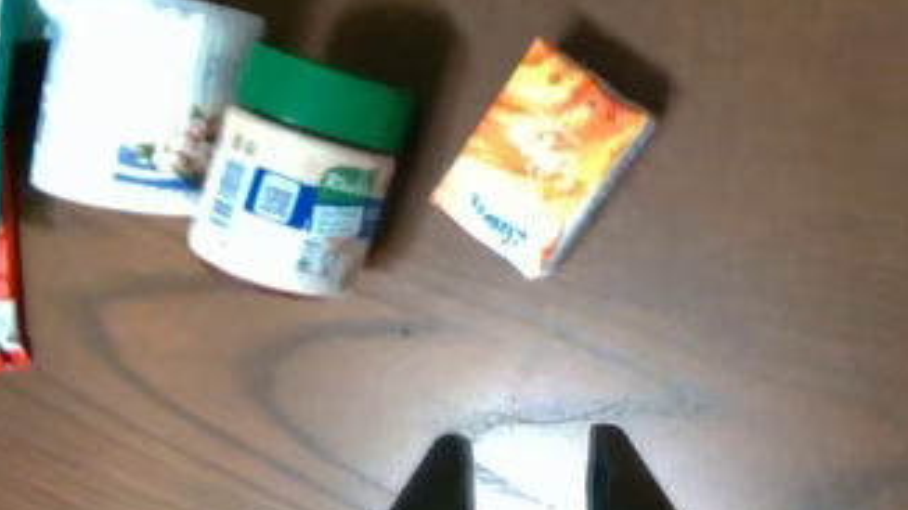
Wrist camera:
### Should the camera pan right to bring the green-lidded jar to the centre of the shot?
no

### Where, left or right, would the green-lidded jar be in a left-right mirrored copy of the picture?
right

